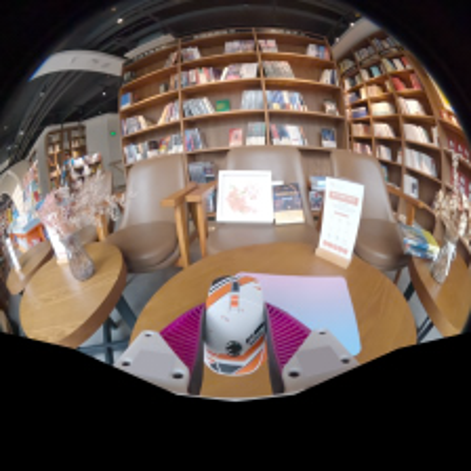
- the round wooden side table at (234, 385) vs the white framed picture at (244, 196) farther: The white framed picture
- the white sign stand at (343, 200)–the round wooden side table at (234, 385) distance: 42.9 centimeters
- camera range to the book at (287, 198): 91.8 centimeters
